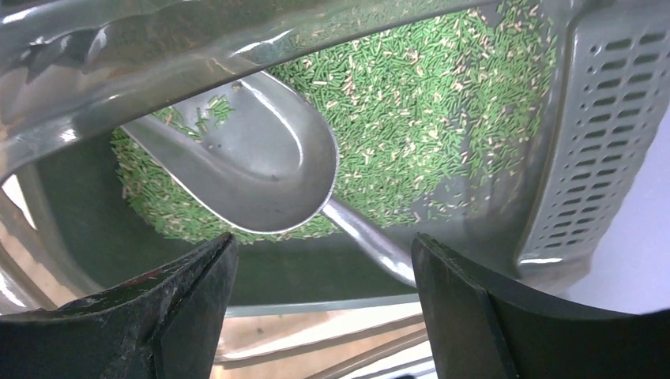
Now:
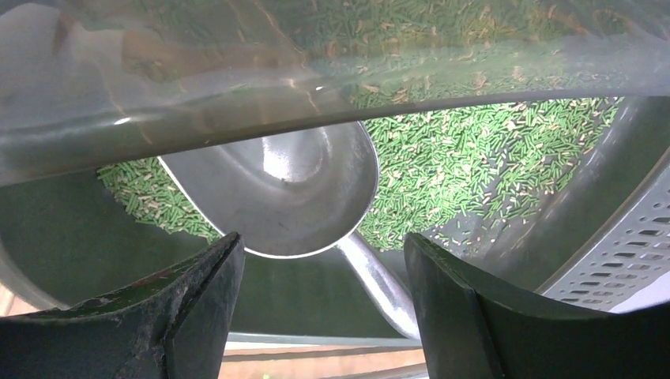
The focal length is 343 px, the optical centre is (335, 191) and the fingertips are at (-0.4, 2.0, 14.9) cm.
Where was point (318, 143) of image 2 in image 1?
[289, 141]
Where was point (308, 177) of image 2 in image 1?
[291, 168]
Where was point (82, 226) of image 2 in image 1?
[123, 243]
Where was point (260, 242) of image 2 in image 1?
[260, 225]
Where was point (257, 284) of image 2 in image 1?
[272, 270]
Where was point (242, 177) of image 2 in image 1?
[239, 180]
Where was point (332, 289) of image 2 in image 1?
[341, 265]
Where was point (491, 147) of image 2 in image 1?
[449, 109]
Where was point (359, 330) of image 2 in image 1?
[371, 291]
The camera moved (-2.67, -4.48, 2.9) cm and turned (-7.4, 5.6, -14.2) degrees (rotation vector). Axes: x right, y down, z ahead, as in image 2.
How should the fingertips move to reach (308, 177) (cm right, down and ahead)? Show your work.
Same point in image 1: (291, 168)
Lens distortion: small
Corrected for the turn = (291, 168) rotated by (7.4, -5.6, 14.2) degrees = (268, 108)
Shift in y = 108 - 177 = -69 px
Pixels from centre = 108 - 191 = -83 px
Depth = (focal length · move down - pixels from centre · move ahead) / shift = (343 · (-4.48) - (-83) · 2.9) / (-69) = (-1536.64 - (-240.7)) / (-69) = -1295.94 / (-69) = 18.8 cm
Right of the camera = (x - centre x) · depth / focal length = (308 - 335) · 18.8 / 343 = -1.5 cm
Down from the camera = (y - centre y) · depth / focal length = (177 - 191) · 18.8 / 343 = -0.8 cm
Offset = (right, down, depth) - fingertips = (-1.5, -0.8, 18.8) - (-0.4, 2.0, 14.9) = (-1.1, -2.8, 3.9) cm
Between the fingers? no
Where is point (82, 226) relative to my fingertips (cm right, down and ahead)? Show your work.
Same point in image 1: (123, 243)
Lens distortion: small
Corrected for the turn = (123, 243) rotated by (7.4, -5.6, 14.2) degrees = (73, 139)
Shift in y = 139 - 226 = -87 px
Pixels from centre = 139 - 191 = -52 px
Depth = (focal length · move down - pixels from centre · move ahead) / shift = (343 · (-4.48) - (-52) · 2.9) / (-87) = (-1536.64 - (-150.8)) / (-87) = -1385.84 / (-87) = 15.9 cm
Right of the camera ≈ -11.9 cm
Down from the camera ≈ 1.6 cm
Offset = (right, down, depth) - fingertips = (-11.9, 1.6, 15.9) - (-0.4, 2.0, 14.9) = (-11.5, -0.4, 1.0) cm
Between the fingers? no
